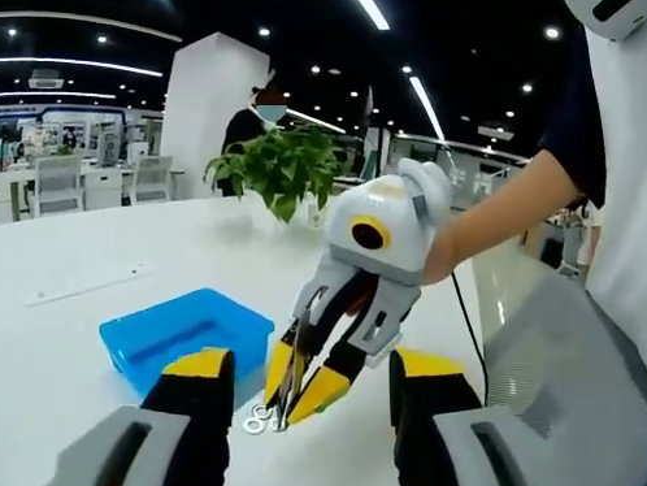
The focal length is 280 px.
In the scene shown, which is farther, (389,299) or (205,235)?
(205,235)

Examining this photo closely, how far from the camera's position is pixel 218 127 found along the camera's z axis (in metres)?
2.841

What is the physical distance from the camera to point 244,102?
3.076 metres

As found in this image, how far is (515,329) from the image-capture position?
1.105 ft

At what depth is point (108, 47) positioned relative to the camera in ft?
7.998

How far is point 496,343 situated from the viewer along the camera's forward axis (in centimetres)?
35.6

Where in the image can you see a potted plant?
[277, 169]

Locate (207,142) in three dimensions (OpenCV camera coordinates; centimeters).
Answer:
(-131.4, -113.5, 276.3)

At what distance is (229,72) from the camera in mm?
2744

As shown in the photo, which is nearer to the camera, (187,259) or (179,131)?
(187,259)

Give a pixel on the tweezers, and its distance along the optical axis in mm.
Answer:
(285, 391), 159 mm

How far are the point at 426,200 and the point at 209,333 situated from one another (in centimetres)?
30.2

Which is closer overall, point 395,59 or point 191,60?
point 191,60

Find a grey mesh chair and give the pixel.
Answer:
(564, 370)

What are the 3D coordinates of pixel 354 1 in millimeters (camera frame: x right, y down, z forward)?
(373, -2572, 2087)

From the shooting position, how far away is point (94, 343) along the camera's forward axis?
23.1cm

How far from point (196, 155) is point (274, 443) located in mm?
3094

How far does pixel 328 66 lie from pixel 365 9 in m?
2.039

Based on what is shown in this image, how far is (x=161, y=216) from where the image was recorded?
0.822m

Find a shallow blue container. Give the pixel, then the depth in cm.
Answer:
[181,329], 30.3 cm

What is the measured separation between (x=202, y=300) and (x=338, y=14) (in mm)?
3415
